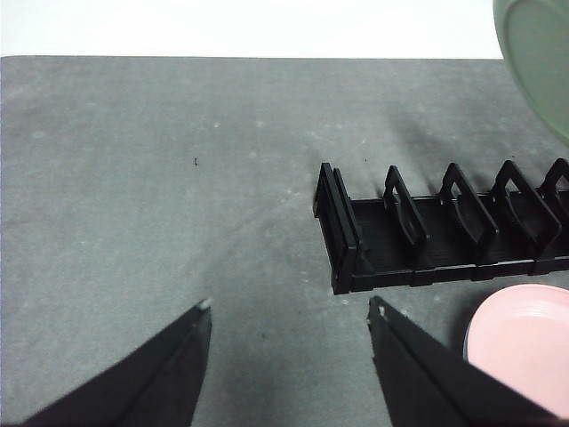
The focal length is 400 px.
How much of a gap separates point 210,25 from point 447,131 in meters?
0.424

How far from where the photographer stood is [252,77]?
685mm

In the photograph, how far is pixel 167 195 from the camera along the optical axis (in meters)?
0.492

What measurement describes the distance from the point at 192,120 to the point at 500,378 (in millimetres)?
497

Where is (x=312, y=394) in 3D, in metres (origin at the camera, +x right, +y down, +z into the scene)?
(0.018, 0.156, 0.351)

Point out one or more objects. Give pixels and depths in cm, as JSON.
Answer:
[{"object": "dark grey table", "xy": [134, 178], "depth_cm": 50.6}]

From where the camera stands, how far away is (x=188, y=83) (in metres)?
0.659

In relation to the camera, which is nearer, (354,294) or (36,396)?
(36,396)

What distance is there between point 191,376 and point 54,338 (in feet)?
1.081

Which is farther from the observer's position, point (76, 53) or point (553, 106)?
point (76, 53)

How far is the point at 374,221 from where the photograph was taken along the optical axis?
0.481 meters

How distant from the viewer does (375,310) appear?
115 mm

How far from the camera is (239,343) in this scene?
0.375 metres

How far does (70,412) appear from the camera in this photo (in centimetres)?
7.1

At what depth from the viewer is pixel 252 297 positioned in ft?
1.340

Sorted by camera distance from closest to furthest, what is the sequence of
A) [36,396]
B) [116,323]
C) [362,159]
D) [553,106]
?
[553,106] → [36,396] → [116,323] → [362,159]

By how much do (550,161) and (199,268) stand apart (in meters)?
0.526

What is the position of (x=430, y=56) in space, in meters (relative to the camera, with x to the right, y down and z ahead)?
(0.268, -0.303, 0.781)
